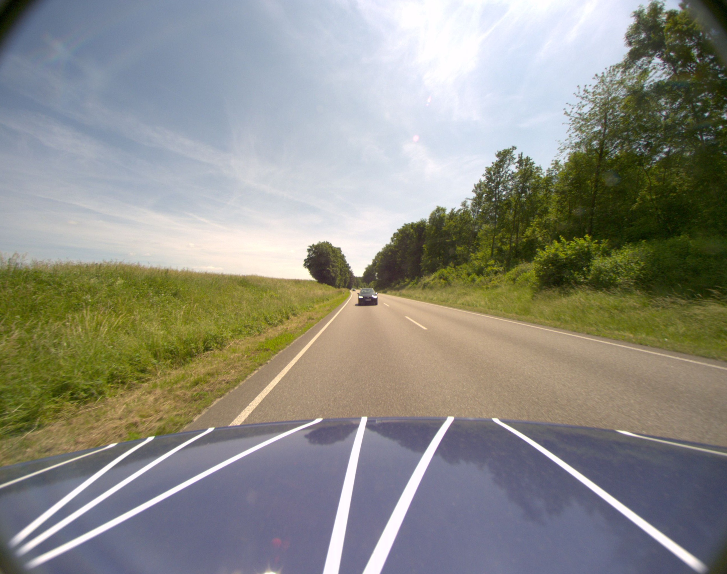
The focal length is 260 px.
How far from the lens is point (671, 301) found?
963 centimetres

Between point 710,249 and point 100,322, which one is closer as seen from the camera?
point 100,322

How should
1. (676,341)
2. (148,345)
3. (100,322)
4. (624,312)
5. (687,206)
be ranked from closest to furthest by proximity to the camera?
1. (148,345)
2. (100,322)
3. (676,341)
4. (624,312)
5. (687,206)

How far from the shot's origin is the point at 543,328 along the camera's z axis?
9.28 meters

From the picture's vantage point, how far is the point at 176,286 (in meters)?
11.9

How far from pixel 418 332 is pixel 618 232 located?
19.5 m

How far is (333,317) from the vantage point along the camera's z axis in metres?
15.0

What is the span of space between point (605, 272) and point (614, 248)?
5.00 meters

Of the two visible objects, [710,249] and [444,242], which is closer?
[710,249]

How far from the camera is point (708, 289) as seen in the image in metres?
9.03

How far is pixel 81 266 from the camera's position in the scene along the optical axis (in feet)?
33.6

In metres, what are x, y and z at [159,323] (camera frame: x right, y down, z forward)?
(-6.64, 1.07, 8.25)

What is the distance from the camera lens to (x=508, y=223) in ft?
108

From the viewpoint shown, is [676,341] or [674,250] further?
[674,250]

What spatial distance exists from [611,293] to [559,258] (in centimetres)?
395

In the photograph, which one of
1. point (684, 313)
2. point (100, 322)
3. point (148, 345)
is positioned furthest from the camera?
point (684, 313)

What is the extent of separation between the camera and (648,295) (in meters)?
10.5

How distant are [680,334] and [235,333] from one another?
13.2 metres

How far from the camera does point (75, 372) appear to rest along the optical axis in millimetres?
3778

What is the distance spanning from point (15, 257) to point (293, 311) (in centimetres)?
1035

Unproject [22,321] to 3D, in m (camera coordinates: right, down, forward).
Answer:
(-7.65, 0.71, 5.69)

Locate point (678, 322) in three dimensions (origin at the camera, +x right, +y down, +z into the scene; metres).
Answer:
(9.35, 0.96, 7.60)

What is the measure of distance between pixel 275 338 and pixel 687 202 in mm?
23782
